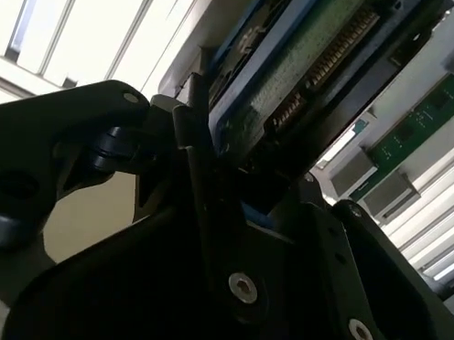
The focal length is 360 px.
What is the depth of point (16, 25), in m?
0.233
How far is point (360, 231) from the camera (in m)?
0.108
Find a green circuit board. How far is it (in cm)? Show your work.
Location: (452, 93)
Opposite edges: (413, 107), (435, 131)
Span in the image = sqrt((435 - 413)**2 + (131 - 107)**2) = 33 px
Real span ~ 2.2 cm
Distance from the camera = focal length * real span / span in the image = 360 * 2.2 / 33 = 24.0 cm
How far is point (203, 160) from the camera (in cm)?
10.3
